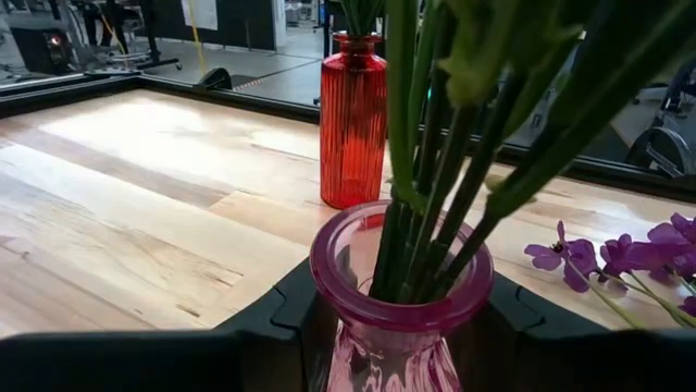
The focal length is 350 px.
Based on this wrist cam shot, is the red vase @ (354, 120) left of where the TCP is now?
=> yes
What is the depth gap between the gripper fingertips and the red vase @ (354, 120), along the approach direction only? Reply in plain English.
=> The remaining forward travel before the fingers are even with the red vase @ (354, 120) is 165 millimeters.
